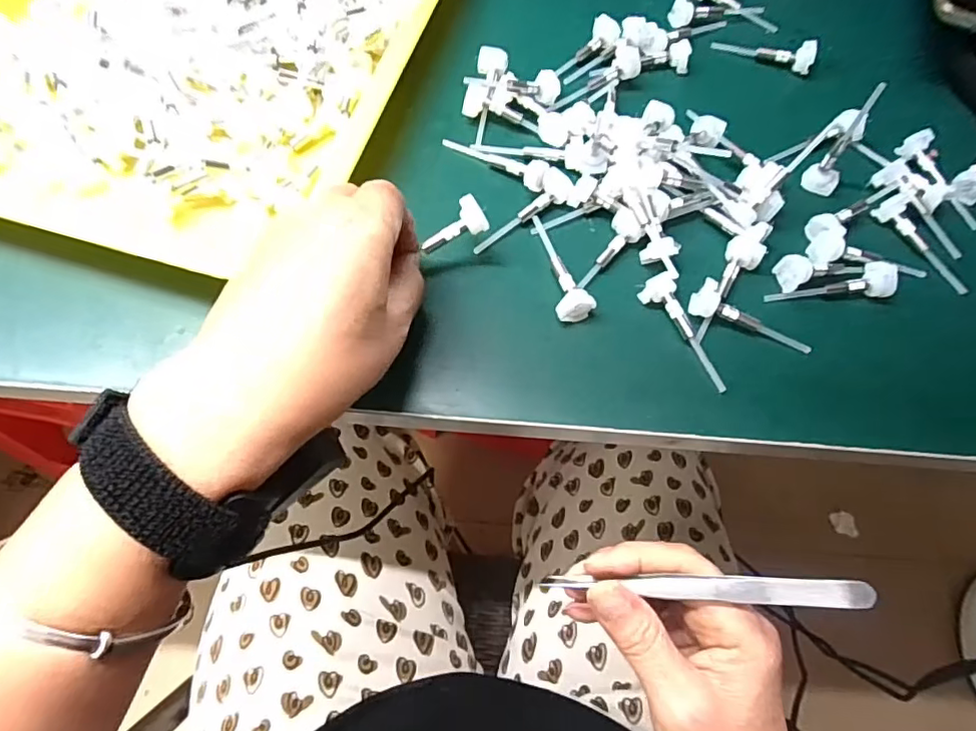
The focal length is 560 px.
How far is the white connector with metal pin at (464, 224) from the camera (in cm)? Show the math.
Edges: (420, 248), (489, 223)
True size ≈ 3.6 cm
Size in pixels = sqrt((489 - 420)^2 + (248 - 223)^2) = 73 px
Distance = focal length * true size / size in pixels = 560 * 3.6 / 73 = 27.6 cm
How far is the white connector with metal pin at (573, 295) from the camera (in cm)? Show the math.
Edges: (532, 217), (595, 309)
True size ≈ 5.9 cm
Size in pixels = sqrt((595 - 532)^2 + (309 - 217)^2) = 112 px
Distance = focal length * true size / size in pixels = 560 * 5.9 / 112 = 29.5 cm
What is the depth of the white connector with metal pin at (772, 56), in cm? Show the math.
Edges: (710, 47), (818, 44)
True size ≈ 7.2 cm
Size in pixels = sqrt((818 - 710)^2 + (47 - 44)^2) = 108 px
Distance = focal length * true size / size in pixels = 560 * 7.2 / 108 = 37.3 cm
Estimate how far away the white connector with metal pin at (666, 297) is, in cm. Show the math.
Edges: (641, 289), (726, 389)
True size ≈ 6.7 cm
Size in pixels = sqrt((726 - 641)^2 + (389 - 289)^2) = 131 px
Distance = focal length * true size / size in pixels = 560 * 6.7 / 131 = 28.6 cm
